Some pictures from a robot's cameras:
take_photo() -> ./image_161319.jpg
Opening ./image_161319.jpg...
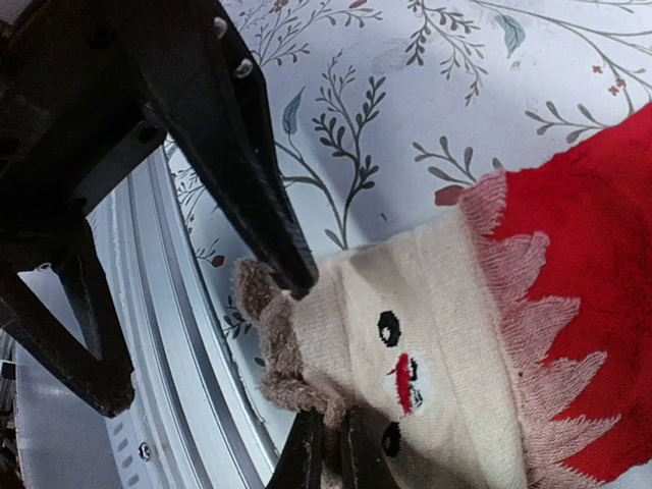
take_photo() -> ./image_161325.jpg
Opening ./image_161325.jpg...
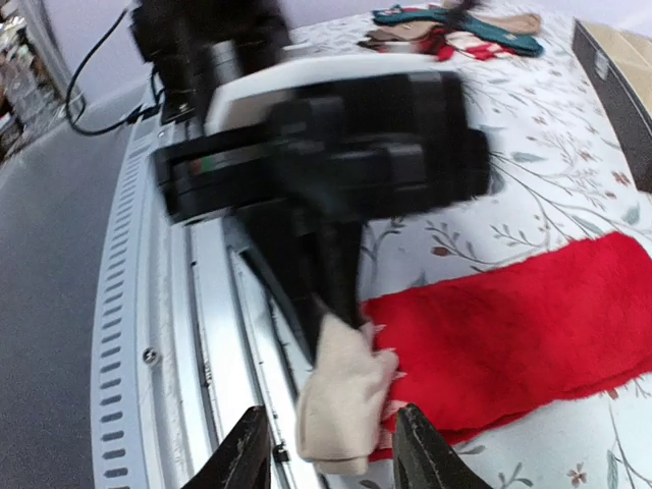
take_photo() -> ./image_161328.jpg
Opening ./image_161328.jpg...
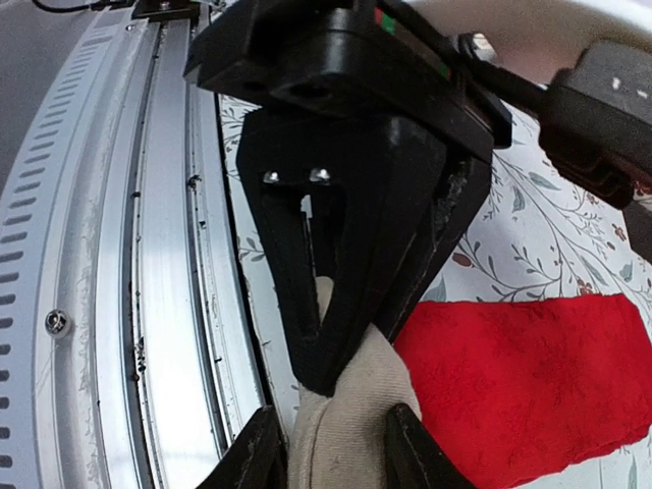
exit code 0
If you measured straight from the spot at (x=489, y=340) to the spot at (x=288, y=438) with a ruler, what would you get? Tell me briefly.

~86 millimetres

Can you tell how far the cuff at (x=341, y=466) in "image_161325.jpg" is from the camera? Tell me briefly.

110 millimetres.

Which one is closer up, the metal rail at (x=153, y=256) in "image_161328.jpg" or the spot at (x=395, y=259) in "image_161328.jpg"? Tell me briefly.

Closer: the spot at (x=395, y=259) in "image_161328.jpg"

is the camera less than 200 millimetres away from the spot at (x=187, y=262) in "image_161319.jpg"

yes

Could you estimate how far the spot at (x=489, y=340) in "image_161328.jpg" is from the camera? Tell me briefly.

Depth: 126 millimetres.

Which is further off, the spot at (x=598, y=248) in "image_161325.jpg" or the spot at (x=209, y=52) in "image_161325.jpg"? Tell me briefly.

Farther: the spot at (x=598, y=248) in "image_161325.jpg"

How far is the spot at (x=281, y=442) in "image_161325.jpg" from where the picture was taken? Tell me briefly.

Roughly 142 millimetres.

